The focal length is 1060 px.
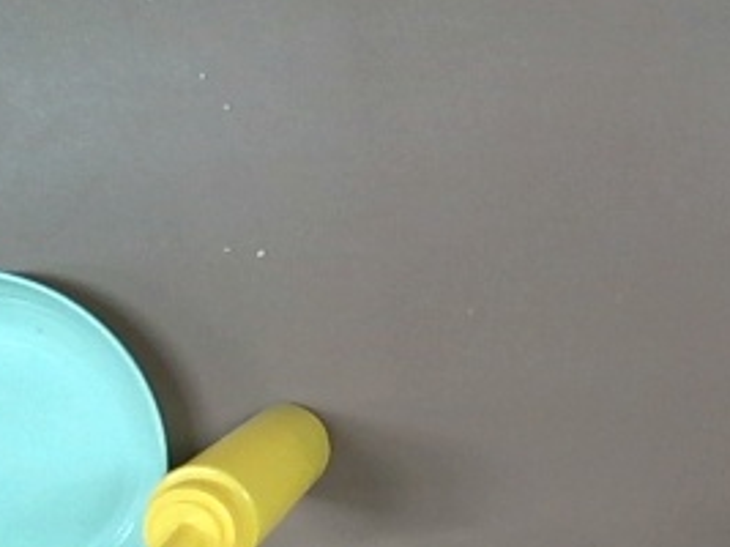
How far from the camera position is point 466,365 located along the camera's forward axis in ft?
1.824

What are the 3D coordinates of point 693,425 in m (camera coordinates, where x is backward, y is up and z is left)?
(-0.536, -0.080, -0.173)

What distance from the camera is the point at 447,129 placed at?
0.548 meters

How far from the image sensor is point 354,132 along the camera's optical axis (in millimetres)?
557

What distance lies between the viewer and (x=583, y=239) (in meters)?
0.539

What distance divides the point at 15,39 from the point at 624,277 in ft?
1.109

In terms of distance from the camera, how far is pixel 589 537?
55.1cm

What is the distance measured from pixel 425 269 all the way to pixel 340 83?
0.342 ft

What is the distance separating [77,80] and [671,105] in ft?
1.005

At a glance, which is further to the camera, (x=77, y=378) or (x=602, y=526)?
(x=77, y=378)

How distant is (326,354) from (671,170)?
0.669 feet

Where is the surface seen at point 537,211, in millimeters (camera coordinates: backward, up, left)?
(-543, 32, -90)

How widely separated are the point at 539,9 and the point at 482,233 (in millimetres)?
117

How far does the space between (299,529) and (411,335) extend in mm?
124

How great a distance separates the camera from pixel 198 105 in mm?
571

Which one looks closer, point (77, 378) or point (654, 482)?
point (654, 482)

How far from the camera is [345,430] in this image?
57.1 cm

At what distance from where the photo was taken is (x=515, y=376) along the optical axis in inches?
21.70

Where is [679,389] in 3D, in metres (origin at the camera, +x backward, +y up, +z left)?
(-0.536, -0.061, -0.165)

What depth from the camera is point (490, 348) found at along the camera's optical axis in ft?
1.813
